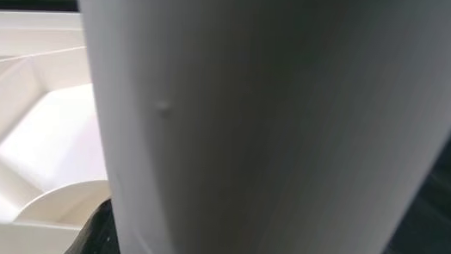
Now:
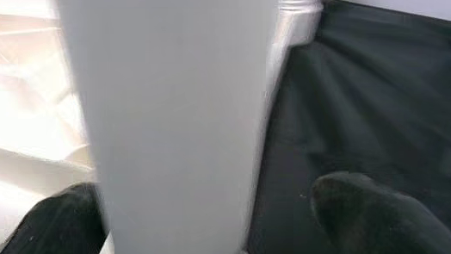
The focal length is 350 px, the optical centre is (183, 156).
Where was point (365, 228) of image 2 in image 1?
on the gripper
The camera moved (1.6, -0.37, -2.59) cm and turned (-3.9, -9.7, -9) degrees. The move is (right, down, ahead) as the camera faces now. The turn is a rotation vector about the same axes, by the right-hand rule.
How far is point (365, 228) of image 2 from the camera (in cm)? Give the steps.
In image 1: it moves with the camera, so can't triangulate
Depth by eye: about 7.4 cm
